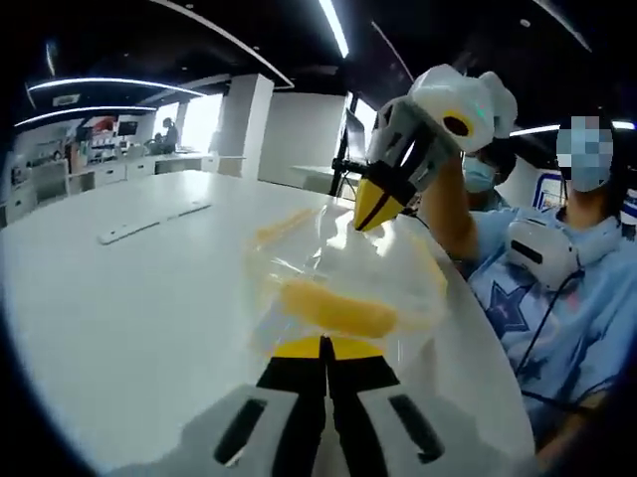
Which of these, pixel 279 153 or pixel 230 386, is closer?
pixel 230 386

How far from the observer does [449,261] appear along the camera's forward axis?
0.39m

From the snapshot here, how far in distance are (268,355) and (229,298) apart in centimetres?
7.6

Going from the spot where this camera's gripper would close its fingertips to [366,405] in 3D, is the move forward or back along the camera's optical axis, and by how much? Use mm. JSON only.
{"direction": "back", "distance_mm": 76}

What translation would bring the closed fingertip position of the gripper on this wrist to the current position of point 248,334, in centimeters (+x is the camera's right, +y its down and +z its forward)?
(-5.9, 2.8, 2.5)

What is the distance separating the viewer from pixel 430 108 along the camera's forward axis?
129 mm

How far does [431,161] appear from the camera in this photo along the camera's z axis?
0.589 feet

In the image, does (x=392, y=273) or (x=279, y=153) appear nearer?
(x=392, y=273)

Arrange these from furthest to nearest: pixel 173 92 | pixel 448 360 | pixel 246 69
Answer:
pixel 173 92 → pixel 246 69 → pixel 448 360

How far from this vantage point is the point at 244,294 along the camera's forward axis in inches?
7.72

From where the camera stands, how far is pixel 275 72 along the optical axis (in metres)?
3.26

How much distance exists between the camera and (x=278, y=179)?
4.88 metres

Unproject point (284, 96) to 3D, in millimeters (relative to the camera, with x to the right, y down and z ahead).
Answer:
(-981, -3472, 4262)

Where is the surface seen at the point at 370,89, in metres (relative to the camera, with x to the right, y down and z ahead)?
(0.222, -0.702, 0.798)

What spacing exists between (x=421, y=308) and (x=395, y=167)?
167 millimetres

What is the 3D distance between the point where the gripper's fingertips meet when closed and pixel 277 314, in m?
0.07

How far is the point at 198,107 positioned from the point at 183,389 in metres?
6.30

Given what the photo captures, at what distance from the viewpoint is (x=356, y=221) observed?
20.3cm

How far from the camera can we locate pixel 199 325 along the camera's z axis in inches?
5.57

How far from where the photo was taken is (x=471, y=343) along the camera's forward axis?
0.17 meters

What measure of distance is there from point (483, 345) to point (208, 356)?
27.1 cm

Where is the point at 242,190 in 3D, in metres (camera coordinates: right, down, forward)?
(-0.275, -0.160, 0.659)

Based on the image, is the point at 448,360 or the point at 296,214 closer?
the point at 448,360

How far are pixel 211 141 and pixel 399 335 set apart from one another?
508.2 cm

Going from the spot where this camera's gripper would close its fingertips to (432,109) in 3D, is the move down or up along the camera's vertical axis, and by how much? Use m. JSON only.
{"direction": "up", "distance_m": 0.153}

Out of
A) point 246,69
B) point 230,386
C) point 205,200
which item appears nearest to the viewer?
point 230,386

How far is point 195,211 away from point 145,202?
0.571ft
